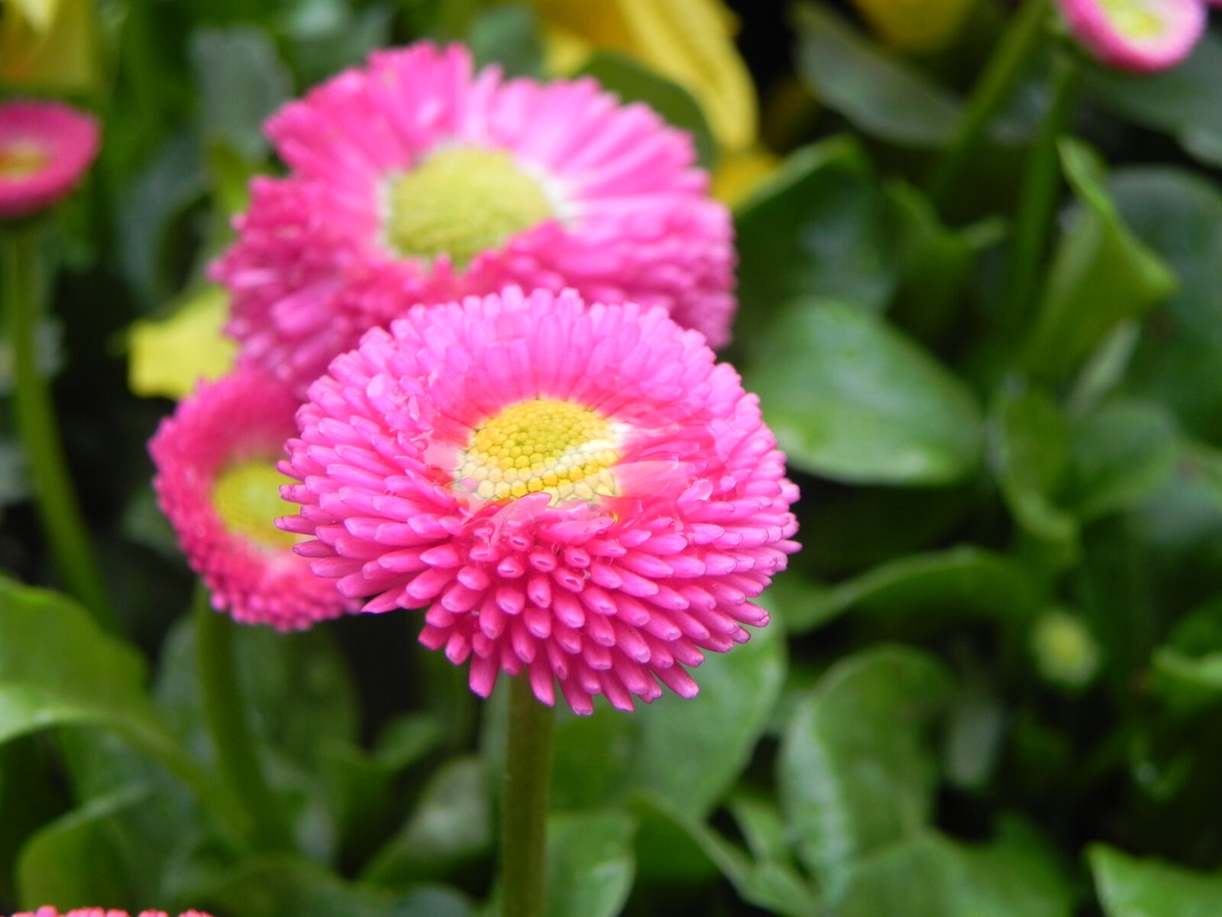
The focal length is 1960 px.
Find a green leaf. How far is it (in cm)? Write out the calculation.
Pixel: (851, 737)
Endpoints: (822, 884), (902, 649)
Size in the image = sqrt((902 - 822)**2 + (884 - 649)**2) = 248 px
Actual size ~ 2.3 cm
Distance from the camera = focal length * actual size / size in the image = 1960 * 2.3 / 248 = 18.2 cm
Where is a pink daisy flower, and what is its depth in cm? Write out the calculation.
Pixel: (466, 205)
Endpoints: (238, 224), (722, 205)
Size in the image = sqrt((722 - 238)**2 + (224 - 205)**2) = 484 px
Actual size ~ 4.0 cm
Distance from the camera = focal length * actual size / size in the image = 1960 * 4.0 / 484 = 16.2 cm
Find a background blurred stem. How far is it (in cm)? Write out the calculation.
Pixel: (1038, 199)
Endpoints: (1006, 335), (1067, 54)
Size in the image = sqrt((1067 - 1006)**2 + (335 - 54)**2) = 288 px
Actual size ~ 3.1 cm
Distance from the camera = focal length * actual size / size in the image = 1960 * 3.1 / 288 = 21.1 cm
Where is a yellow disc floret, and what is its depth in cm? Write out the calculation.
Pixel: (462, 205)
Endpoints: (386, 221), (541, 187)
Size in the image = sqrt((541 - 386)**2 + (221 - 187)**2) = 159 px
Actual size ~ 1.3 cm
Distance from the camera = focal length * actual size / size in the image = 1960 * 1.3 / 159 = 16.0 cm
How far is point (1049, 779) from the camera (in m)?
0.198
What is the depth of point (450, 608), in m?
0.119
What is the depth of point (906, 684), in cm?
19.2
